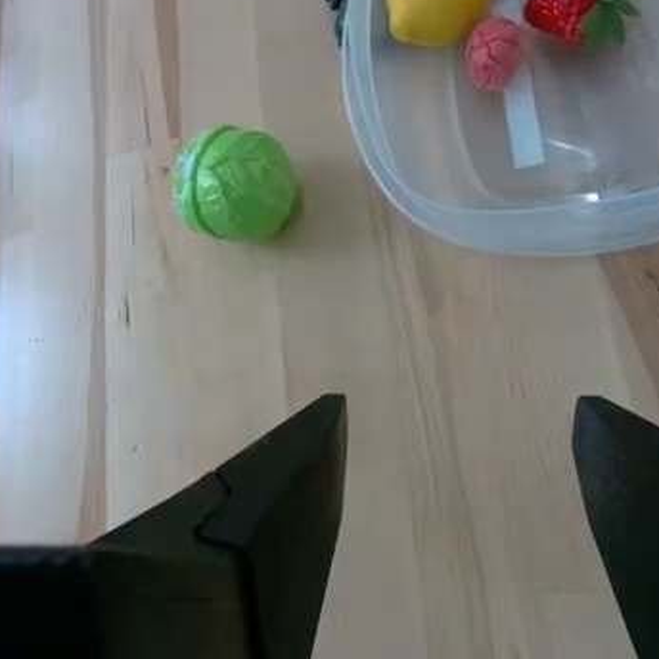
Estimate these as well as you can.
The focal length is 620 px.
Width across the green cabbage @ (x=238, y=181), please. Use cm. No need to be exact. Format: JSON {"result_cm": 5}
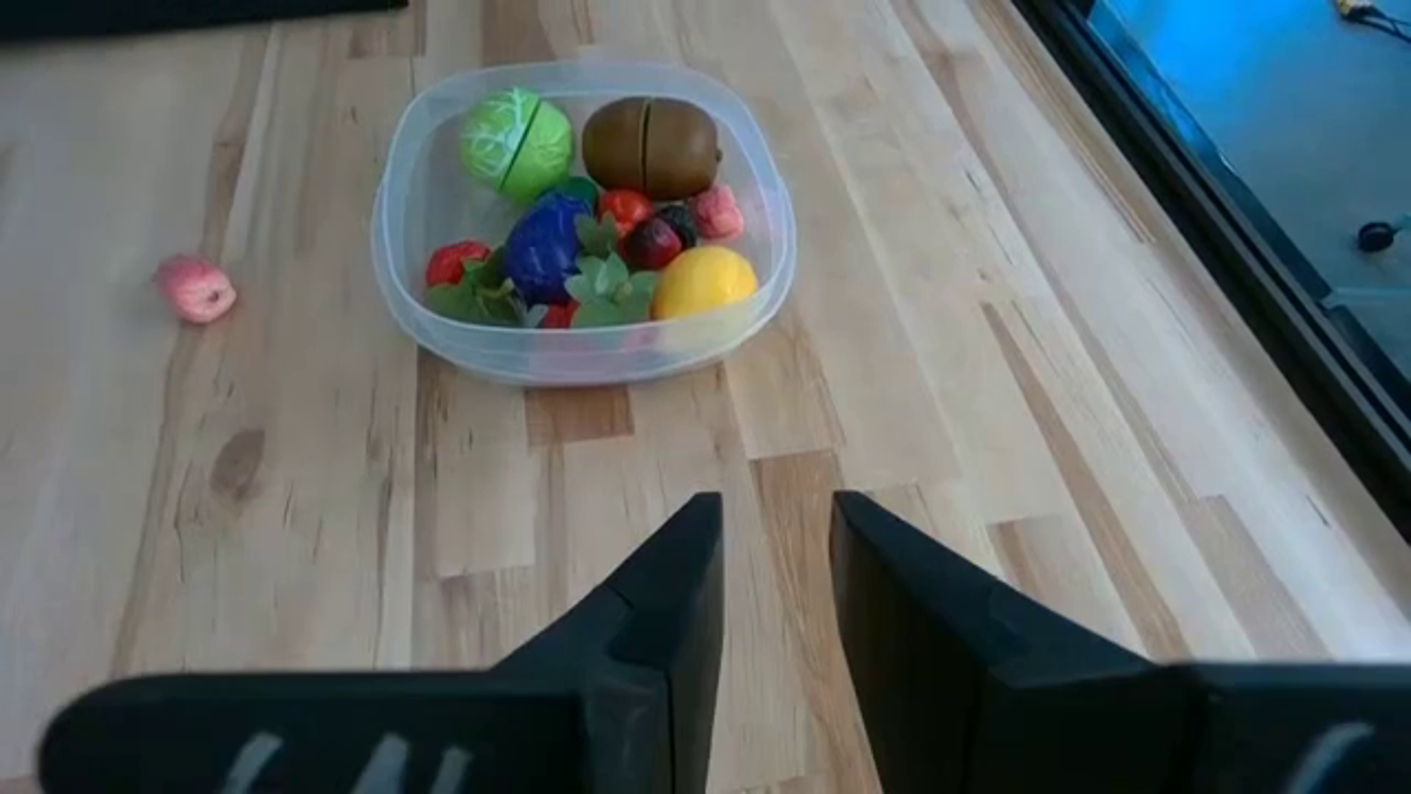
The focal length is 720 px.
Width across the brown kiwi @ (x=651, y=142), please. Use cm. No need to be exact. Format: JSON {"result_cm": 6}
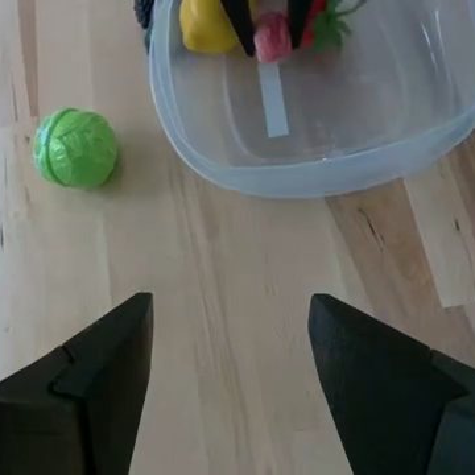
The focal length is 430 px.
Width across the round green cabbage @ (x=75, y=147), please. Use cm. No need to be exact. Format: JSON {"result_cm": 5}
